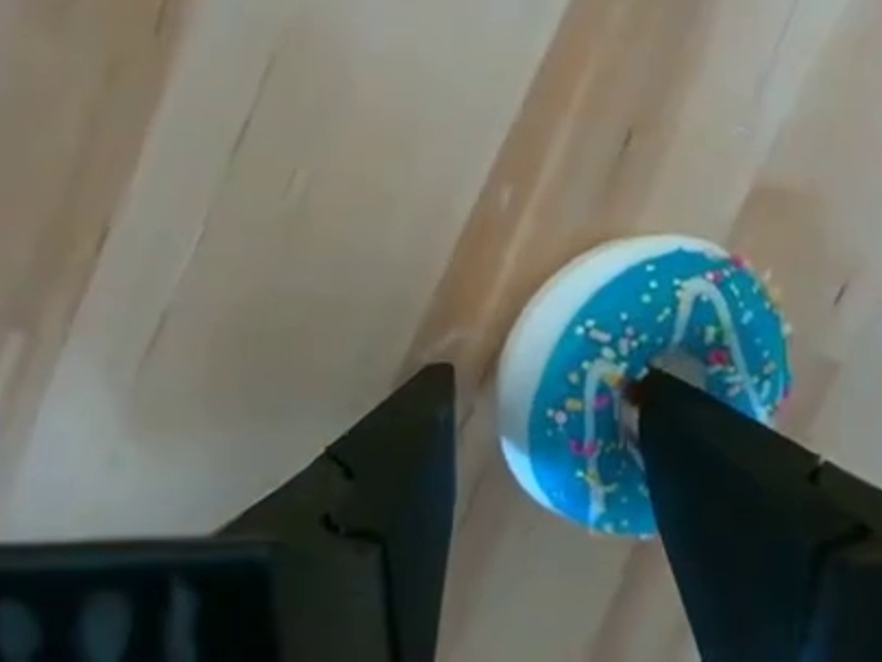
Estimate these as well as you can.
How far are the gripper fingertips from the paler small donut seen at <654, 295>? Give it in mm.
23
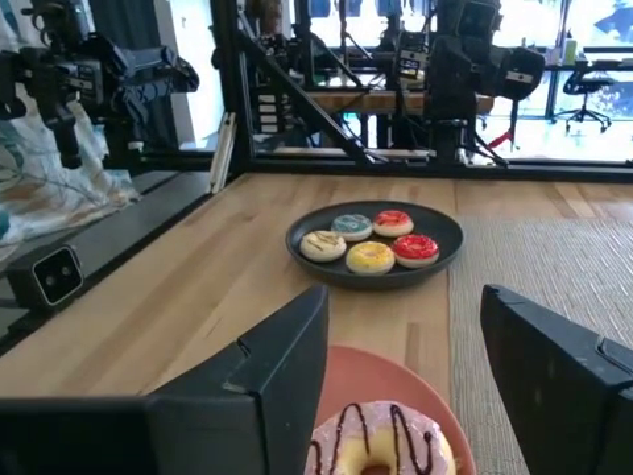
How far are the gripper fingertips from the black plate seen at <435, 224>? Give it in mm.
409
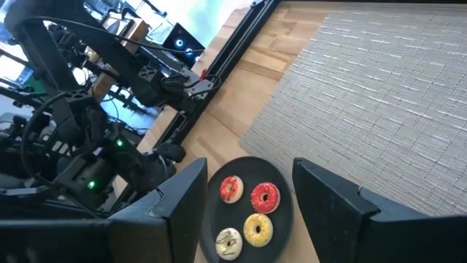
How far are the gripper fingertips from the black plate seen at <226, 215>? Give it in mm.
349
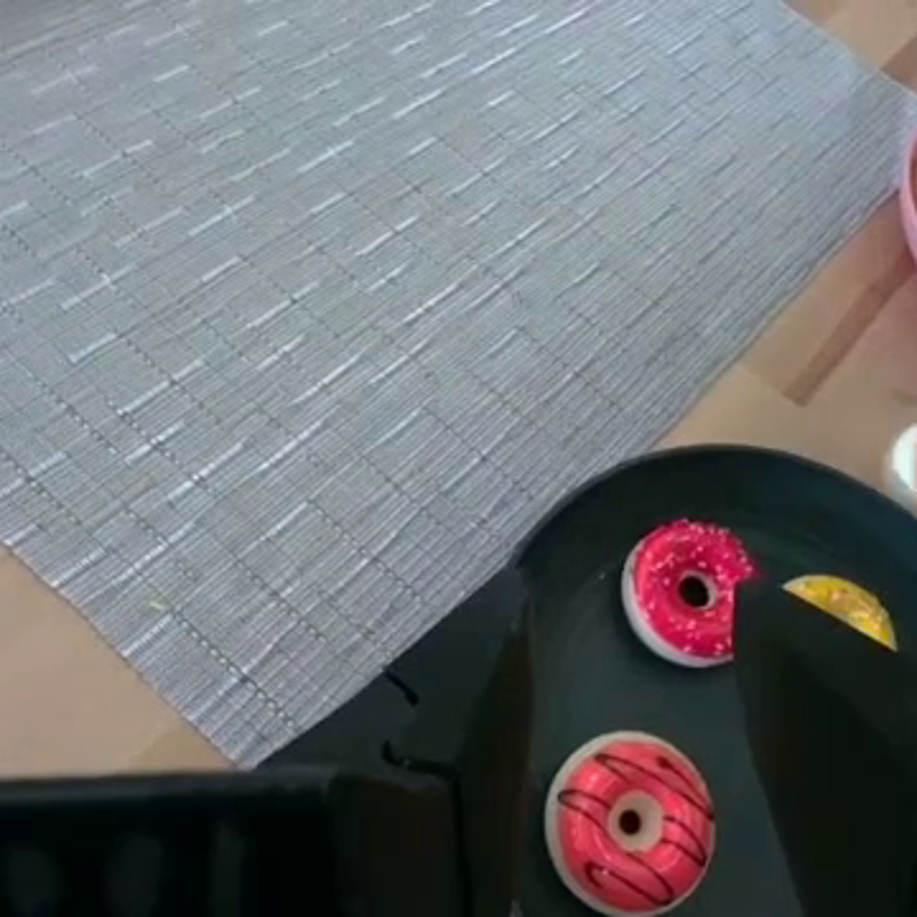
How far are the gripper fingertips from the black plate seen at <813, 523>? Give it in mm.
235
